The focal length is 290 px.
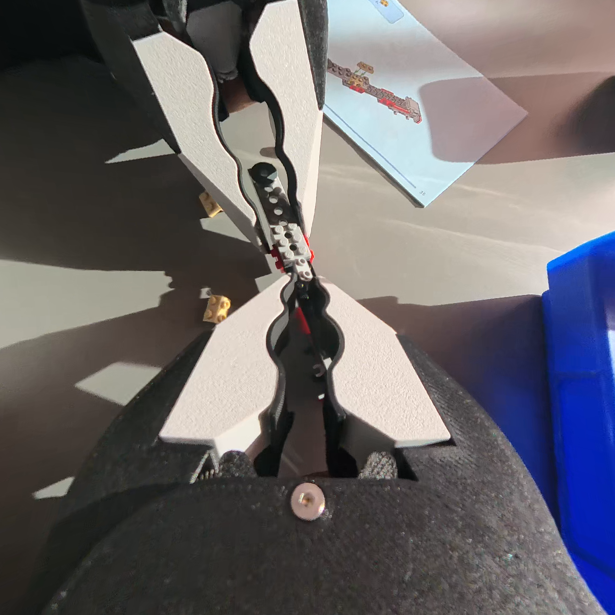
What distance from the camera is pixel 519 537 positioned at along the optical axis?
51 mm

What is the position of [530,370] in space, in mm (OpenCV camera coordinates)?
(137, 39, 175)

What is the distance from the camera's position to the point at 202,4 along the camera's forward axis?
122mm

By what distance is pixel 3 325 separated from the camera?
16.1cm

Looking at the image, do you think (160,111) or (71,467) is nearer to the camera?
(160,111)

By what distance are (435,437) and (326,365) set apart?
85 millimetres

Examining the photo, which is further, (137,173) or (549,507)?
(137,173)

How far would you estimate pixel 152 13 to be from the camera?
11.1 centimetres

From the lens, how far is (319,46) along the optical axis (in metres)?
0.127

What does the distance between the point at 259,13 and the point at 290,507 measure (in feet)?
0.594

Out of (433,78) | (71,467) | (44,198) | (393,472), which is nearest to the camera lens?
(393,472)

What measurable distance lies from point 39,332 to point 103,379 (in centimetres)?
4.7

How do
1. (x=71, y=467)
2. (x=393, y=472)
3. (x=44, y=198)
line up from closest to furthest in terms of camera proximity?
(x=393, y=472), (x=71, y=467), (x=44, y=198)

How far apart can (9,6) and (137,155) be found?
0.371 feet

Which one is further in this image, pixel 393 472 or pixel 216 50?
pixel 216 50

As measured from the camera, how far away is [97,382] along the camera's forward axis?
157 millimetres

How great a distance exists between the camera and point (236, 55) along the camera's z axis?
14.4 centimetres

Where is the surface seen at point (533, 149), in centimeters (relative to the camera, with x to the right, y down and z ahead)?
(17.1, -11.9, 21.5)

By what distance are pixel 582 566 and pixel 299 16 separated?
0.871 feet

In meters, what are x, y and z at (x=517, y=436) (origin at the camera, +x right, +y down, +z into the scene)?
(0.121, 0.075, 0.164)

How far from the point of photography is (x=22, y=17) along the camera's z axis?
185 mm

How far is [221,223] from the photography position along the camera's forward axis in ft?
0.606

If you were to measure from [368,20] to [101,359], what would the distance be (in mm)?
320
